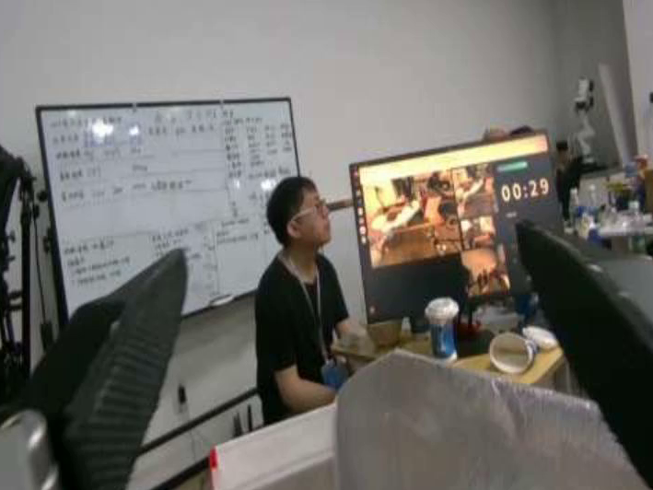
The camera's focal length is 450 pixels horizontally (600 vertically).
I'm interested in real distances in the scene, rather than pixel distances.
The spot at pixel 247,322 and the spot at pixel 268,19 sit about one hundred fifty-one centimetres from each other.
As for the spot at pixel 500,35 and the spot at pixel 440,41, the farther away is the spot at pixel 500,35.
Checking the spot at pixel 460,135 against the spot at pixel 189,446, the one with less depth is the spot at pixel 189,446.
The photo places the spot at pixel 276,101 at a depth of two hundred eighty-nine centimetres.
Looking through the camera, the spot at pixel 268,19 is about two hundred ninety-four centimetres away.
